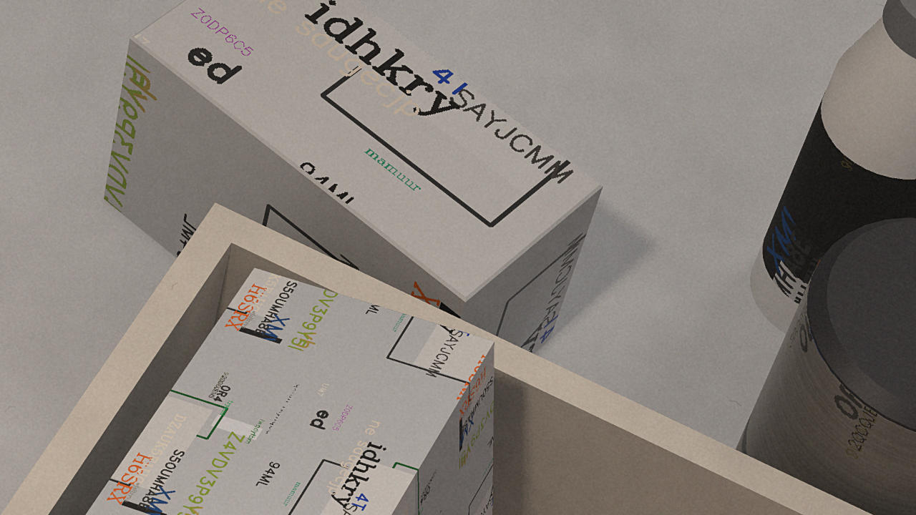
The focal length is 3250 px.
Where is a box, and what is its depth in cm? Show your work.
Pixel: (348, 157)
Edge pixels: (122, 89), (591, 216)
Span in pixels = √((591 − 122)² + (216 − 89)²) = 486 px
Physical span ≈ 14.0 cm
Distance = focal length × physical span ÷ span in pixels = 3250 × 14.0 ÷ 486 = 93.6 cm
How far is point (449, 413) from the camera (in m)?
0.807
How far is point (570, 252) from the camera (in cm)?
93.2
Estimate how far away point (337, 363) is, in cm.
82.0
